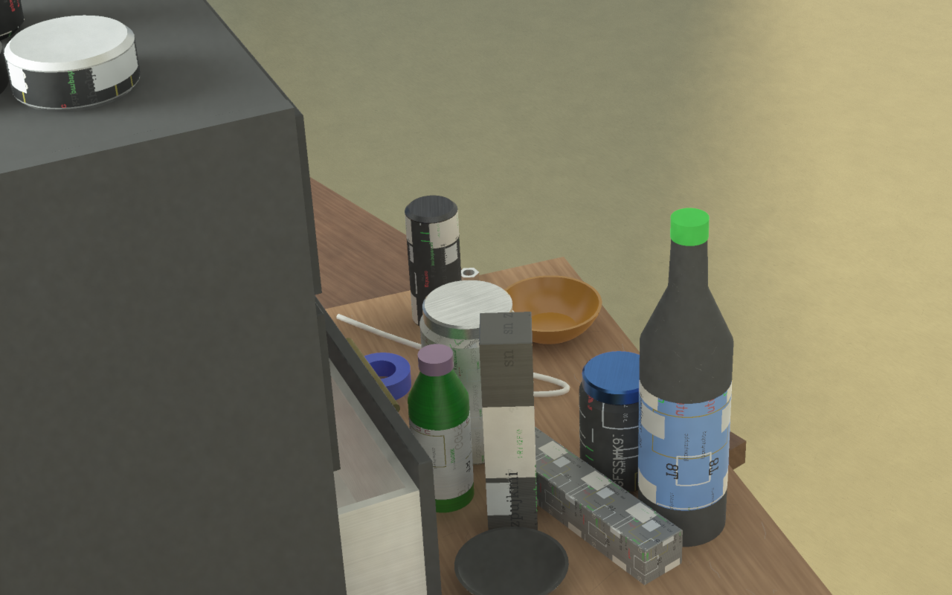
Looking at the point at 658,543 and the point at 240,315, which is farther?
the point at 658,543

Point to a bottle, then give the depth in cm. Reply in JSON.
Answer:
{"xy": [686, 392], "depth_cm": 138.2}

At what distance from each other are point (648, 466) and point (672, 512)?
0.149 feet

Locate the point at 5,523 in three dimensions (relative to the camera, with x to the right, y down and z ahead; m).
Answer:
(-0.321, 0.154, 1.174)

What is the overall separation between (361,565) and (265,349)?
0.245 meters

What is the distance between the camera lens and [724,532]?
1.482m

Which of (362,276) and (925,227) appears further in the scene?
(925,227)

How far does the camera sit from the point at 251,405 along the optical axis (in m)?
1.212

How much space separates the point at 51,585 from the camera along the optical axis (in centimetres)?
121.5

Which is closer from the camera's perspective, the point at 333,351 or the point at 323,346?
the point at 323,346

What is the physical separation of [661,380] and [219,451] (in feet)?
1.222

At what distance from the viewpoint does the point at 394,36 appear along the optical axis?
423.6 centimetres

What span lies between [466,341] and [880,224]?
2.032 meters

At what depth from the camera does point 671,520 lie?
1454 mm

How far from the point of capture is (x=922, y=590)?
247.8 cm

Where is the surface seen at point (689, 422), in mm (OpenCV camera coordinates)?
(173, 101, 1397)

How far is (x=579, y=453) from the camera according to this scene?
5.198ft

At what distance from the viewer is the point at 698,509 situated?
4.749ft
